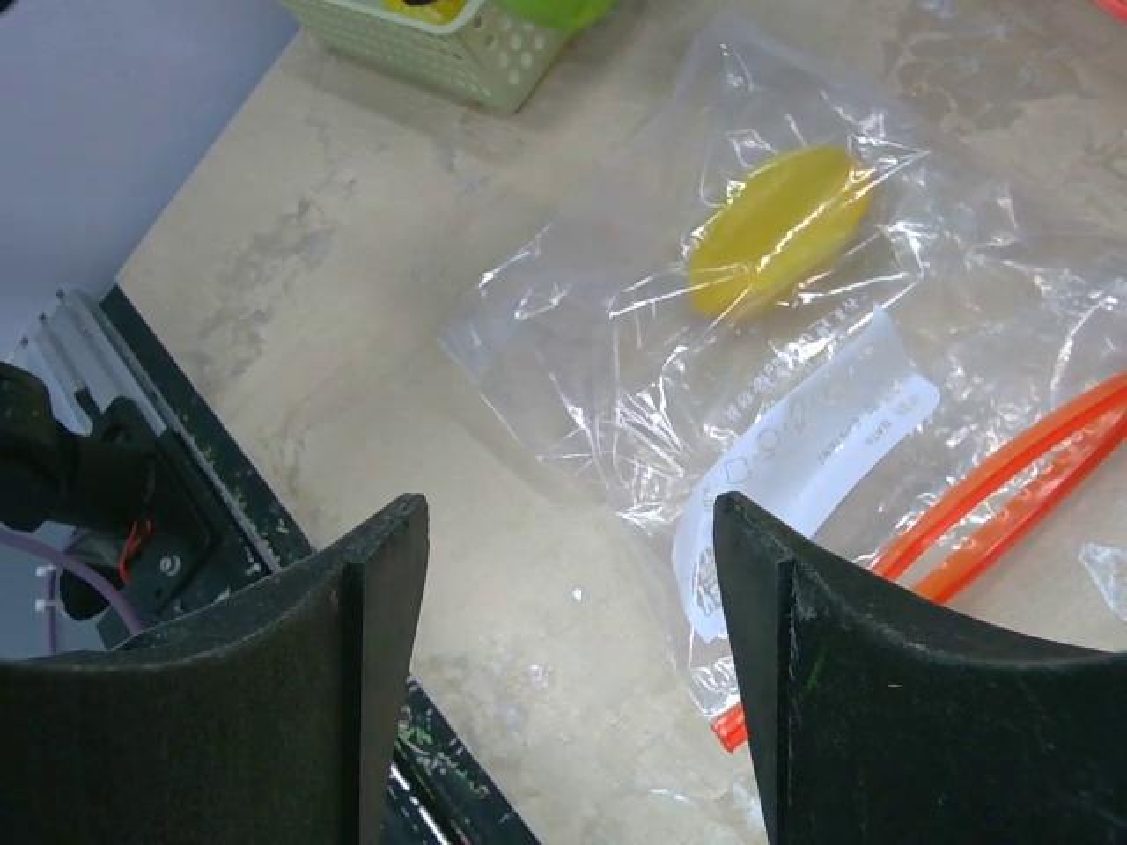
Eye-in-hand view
Give an estimate of the overall length of the yellow fake food @ (800, 206). I need it in cm.
9.6
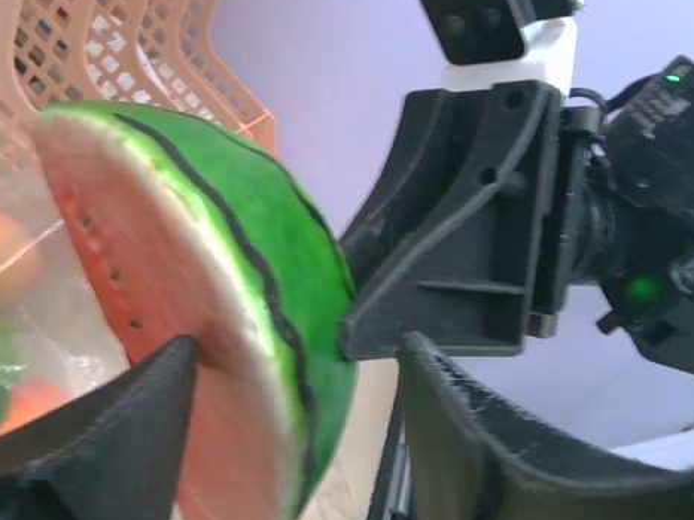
Give an estimate of the overall length of the toy watermelon slice @ (200, 242). I need it in cm.
11.7
